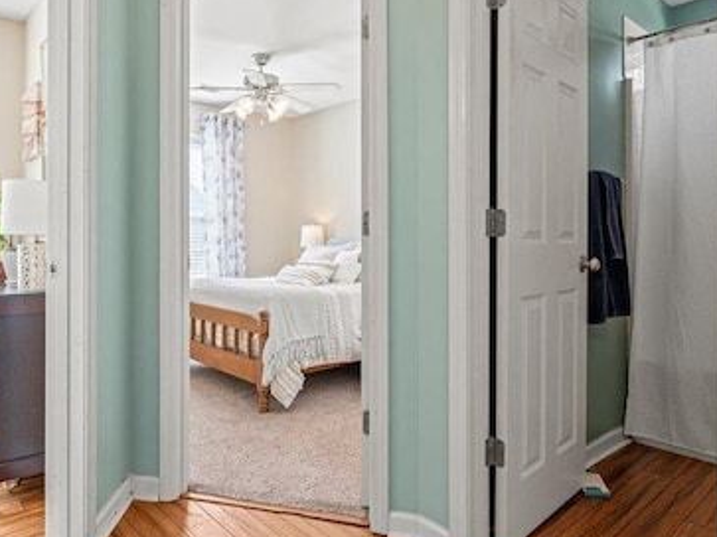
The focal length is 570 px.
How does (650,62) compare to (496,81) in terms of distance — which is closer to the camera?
(496,81)

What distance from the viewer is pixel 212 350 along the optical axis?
12.8ft

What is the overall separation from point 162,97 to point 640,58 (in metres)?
2.38

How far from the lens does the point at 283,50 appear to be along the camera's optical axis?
4463 mm

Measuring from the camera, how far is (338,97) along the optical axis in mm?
6160

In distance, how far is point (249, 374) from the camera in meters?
3.53

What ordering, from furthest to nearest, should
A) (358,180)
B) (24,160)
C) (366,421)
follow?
(358,180) > (24,160) > (366,421)

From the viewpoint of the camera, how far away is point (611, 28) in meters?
2.89

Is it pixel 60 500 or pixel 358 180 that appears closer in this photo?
pixel 60 500

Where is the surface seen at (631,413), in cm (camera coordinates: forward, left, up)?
(312, -135, -71)

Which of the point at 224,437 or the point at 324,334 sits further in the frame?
the point at 324,334

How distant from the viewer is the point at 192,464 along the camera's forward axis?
8.70 ft

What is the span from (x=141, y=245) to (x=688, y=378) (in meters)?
2.61

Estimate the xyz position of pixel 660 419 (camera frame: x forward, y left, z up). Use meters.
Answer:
(3.07, -1.46, -0.73)

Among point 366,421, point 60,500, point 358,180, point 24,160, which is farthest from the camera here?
point 358,180

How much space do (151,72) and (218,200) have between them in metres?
4.46

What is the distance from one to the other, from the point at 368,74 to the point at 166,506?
1799 mm

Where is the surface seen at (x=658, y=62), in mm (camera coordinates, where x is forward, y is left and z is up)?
(2938, -1471, 1035)

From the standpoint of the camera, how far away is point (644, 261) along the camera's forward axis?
3053 millimetres

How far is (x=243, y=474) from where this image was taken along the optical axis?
256cm

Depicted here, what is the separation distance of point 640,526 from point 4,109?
3964 millimetres

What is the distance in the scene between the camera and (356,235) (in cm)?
639

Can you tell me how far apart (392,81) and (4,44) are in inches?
113
